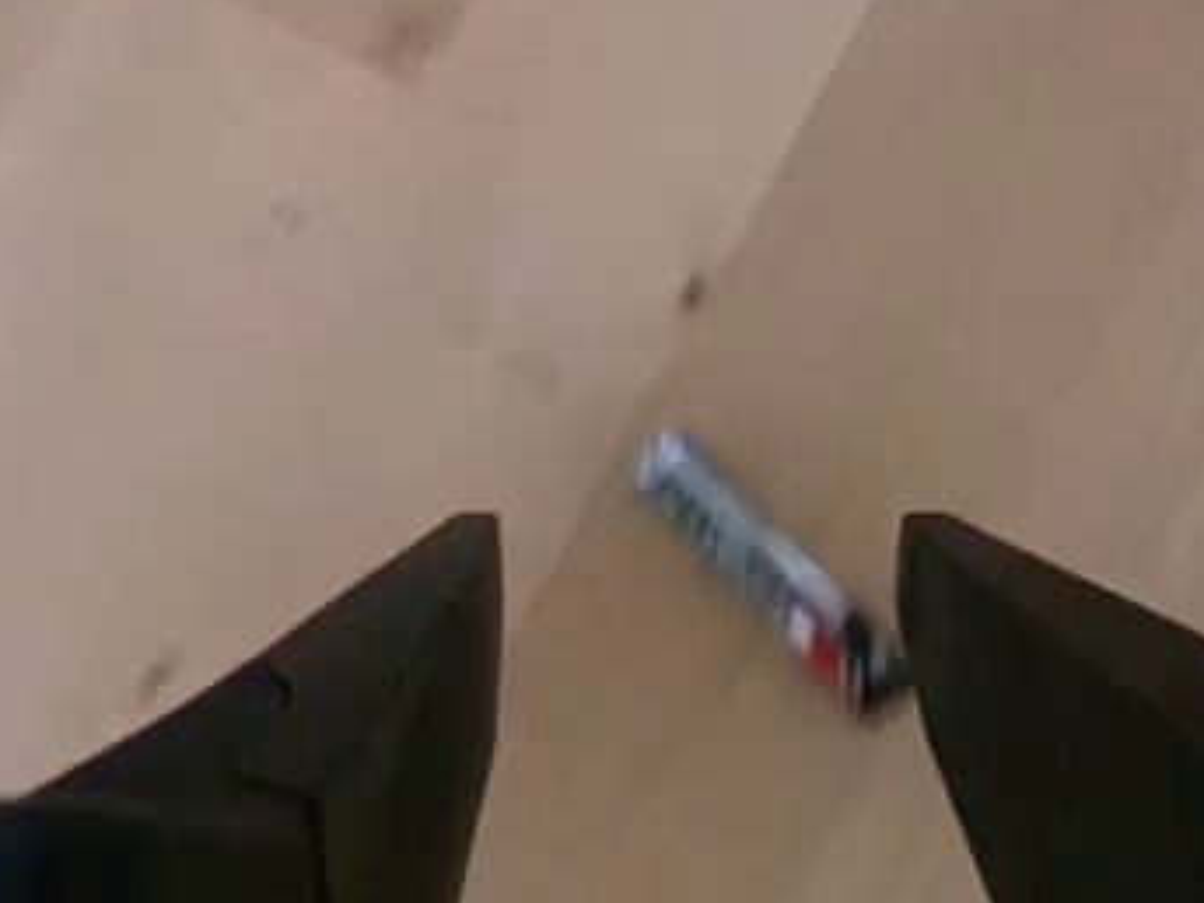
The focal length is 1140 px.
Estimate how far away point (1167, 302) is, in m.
0.16
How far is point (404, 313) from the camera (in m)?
0.16
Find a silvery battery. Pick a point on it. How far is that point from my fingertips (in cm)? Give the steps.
Where the fingertips would meet: pixel (720, 573), depth ≈ 11.0 cm
Silvery battery: pixel (757, 568), depth ≈ 15.4 cm
Ahead = object depth - fingertip depth = 15.4 - 11.0 = 4.4 cm
Right of the fingertips ≈ 0.9 cm
Down from the fingertips ≈ 0.7 cm
Straight-line distance = √(ahead² + right² + down²) = √(4.4² + 0.9² + 0.7²) = 4.5 cm
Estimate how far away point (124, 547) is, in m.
0.15
